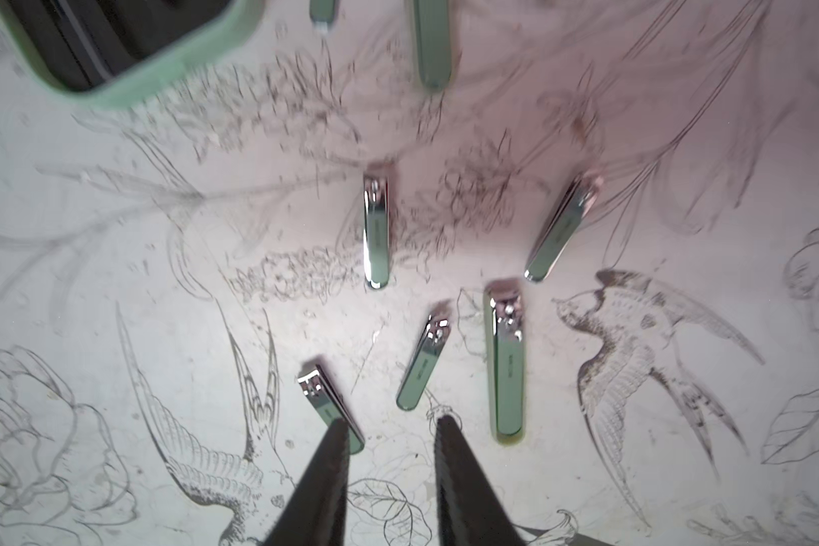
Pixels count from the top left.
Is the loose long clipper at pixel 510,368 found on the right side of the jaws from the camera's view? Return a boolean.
true

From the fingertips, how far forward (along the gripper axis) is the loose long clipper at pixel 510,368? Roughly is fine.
Looks like 3 in.

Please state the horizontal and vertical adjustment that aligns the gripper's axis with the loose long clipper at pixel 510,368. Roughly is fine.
Go 2 in right and 2 in down.

